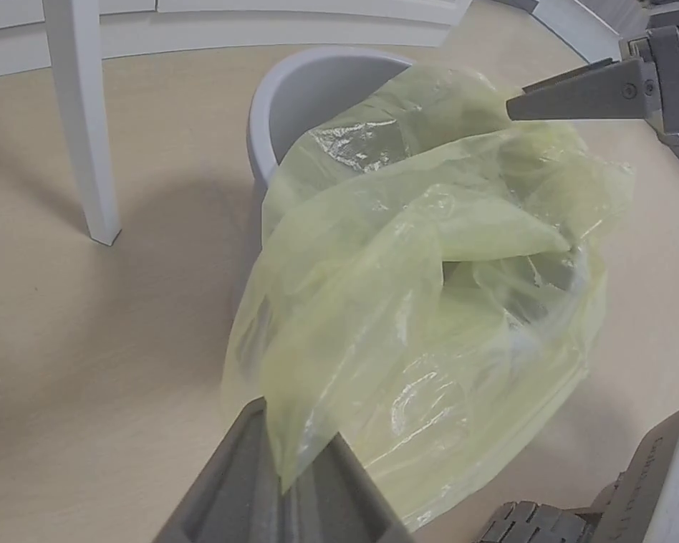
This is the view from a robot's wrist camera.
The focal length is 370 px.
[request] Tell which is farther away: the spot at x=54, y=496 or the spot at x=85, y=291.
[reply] the spot at x=85, y=291
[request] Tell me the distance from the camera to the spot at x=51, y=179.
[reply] 339 millimeters
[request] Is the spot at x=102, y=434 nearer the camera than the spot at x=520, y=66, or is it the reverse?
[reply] the spot at x=102, y=434
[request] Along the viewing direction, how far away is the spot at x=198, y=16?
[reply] 483 millimeters
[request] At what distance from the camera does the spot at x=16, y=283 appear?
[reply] 280 millimeters
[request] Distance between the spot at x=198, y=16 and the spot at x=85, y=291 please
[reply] 472 millimeters
